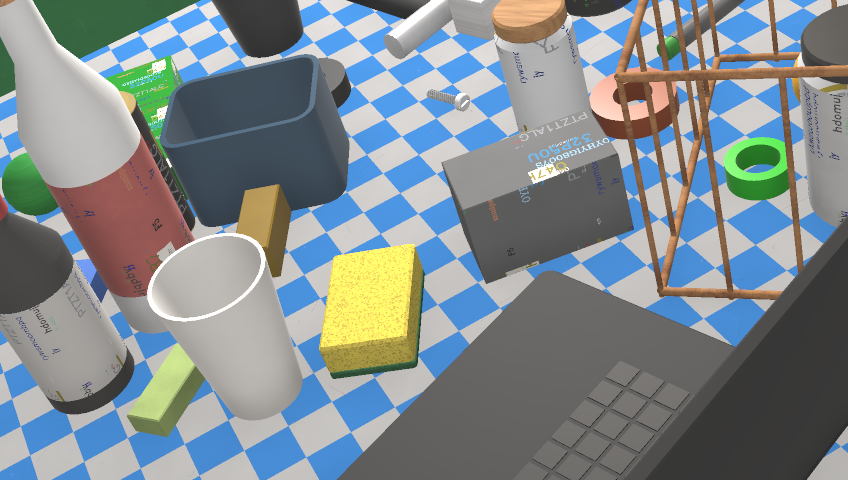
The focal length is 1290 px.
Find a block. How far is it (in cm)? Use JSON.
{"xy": [166, 395], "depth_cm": 91.6}
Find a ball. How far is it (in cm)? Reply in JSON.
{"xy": [26, 188], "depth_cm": 112.0}
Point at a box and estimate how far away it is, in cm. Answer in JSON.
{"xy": [539, 195], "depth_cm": 90.3}
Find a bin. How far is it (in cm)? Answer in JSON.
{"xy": [258, 151], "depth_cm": 102.7}
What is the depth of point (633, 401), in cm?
81.0
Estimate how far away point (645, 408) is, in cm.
80.4
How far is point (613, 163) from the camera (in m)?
0.90
